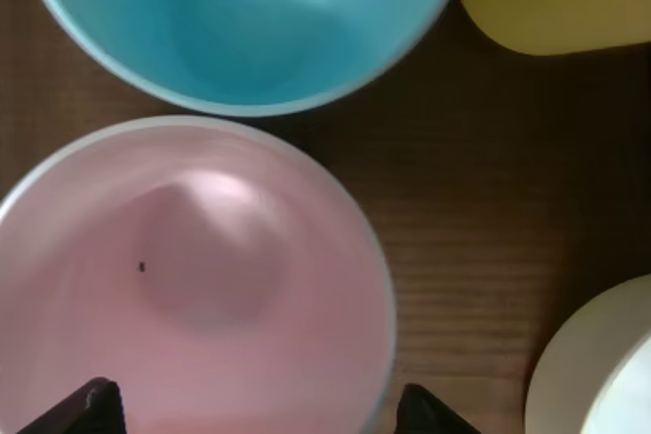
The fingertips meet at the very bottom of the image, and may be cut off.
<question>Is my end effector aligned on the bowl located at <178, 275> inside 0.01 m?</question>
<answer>No</answer>
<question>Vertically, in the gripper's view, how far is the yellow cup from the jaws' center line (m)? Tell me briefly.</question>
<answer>Moving 0.071 m up aligns it.</answer>
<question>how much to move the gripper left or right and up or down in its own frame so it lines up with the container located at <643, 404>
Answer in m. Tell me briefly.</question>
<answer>Go 0.138 m right and 0.057 m down.</answer>
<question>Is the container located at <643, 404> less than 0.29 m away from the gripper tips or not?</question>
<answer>Yes</answer>
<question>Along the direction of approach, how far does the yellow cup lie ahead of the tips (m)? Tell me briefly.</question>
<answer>About 0.054 m along the axis.</answer>
